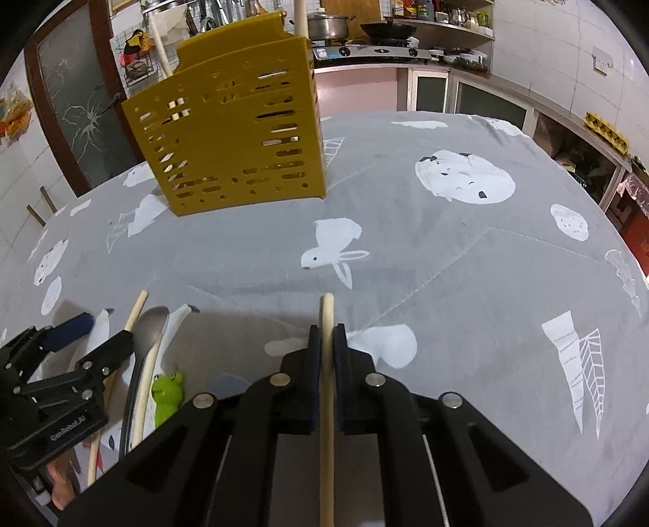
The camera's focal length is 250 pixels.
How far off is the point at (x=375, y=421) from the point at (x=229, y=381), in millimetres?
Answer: I'd say 85 millimetres.
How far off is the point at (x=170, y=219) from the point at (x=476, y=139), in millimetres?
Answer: I'd say 375 millimetres.
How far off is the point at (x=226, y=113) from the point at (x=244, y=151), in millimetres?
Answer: I'd say 35 millimetres.
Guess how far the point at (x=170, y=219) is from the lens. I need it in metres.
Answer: Its depth is about 0.209 metres.
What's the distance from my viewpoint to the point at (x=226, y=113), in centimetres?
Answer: 14.1 centimetres, roughly.
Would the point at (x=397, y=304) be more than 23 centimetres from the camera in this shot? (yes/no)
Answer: no
